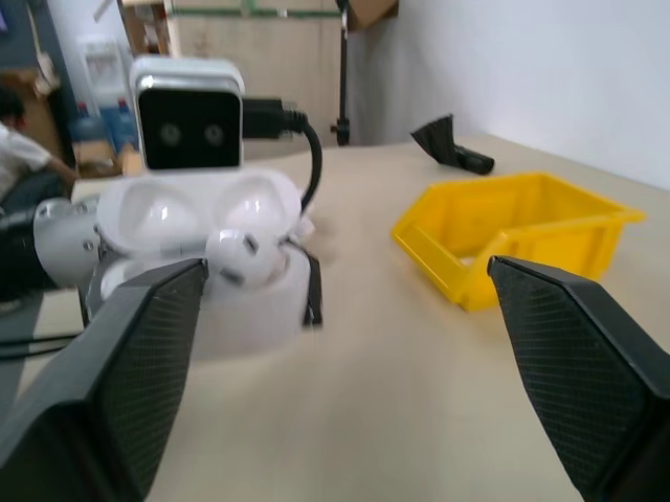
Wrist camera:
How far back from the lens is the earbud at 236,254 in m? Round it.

The depth is 0.11 meters.

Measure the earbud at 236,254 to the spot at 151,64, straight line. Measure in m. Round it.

Just about 0.11 meters.

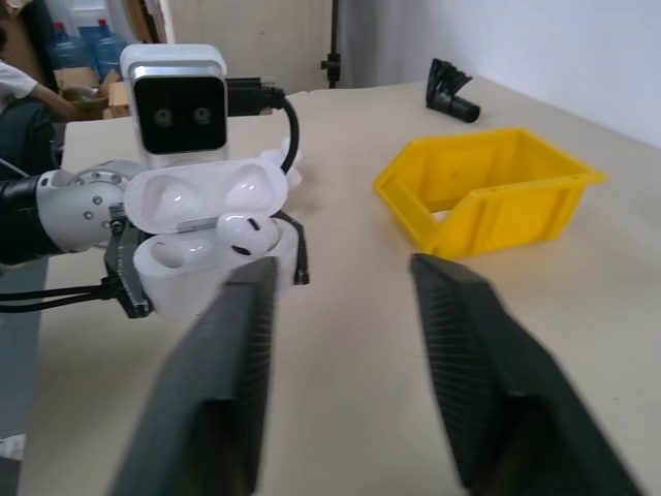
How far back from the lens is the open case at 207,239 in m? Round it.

The depth is 0.15 meters.

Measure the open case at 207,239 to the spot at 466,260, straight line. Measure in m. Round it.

Just about 0.28 meters.

